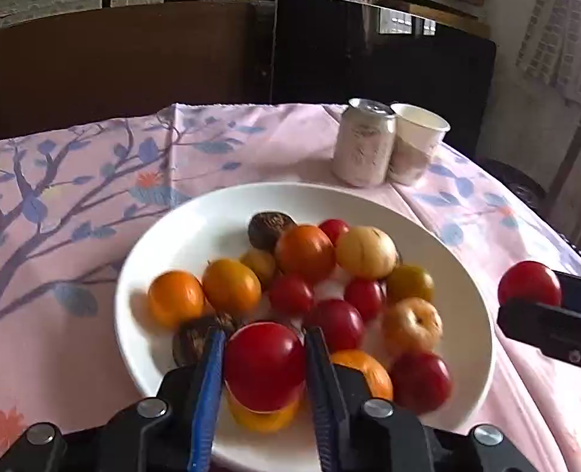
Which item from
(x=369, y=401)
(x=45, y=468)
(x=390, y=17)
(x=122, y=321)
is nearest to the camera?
(x=45, y=468)

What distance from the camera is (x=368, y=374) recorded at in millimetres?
171

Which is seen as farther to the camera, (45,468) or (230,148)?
(230,148)

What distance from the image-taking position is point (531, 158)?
4.235 ft

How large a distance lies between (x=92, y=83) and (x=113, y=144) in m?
0.658

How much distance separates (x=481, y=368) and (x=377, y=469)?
6.83 inches

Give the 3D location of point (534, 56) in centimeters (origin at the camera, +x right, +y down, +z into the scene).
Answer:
(97.8, -71.3, 109.2)

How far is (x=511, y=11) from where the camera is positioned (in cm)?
112.7

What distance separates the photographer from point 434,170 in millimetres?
465

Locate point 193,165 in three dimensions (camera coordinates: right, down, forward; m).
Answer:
(-0.106, -0.078, 0.392)

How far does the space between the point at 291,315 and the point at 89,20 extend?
1005 mm

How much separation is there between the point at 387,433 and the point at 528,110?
64.18 inches

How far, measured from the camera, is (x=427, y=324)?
0.708 ft

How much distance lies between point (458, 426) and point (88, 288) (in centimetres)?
26.1

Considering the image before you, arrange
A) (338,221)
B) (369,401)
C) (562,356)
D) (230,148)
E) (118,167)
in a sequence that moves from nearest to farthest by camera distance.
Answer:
(369,401) → (562,356) → (338,221) → (118,167) → (230,148)

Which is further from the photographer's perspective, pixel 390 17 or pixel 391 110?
pixel 390 17

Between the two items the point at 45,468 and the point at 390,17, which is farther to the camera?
the point at 390,17

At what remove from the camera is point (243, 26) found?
0.959 meters

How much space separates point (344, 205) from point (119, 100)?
881 mm

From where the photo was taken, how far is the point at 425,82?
1188 millimetres

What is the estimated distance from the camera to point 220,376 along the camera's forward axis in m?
0.104

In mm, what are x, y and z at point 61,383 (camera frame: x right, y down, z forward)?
(-138, 89, 179)

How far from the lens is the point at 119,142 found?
0.408 metres
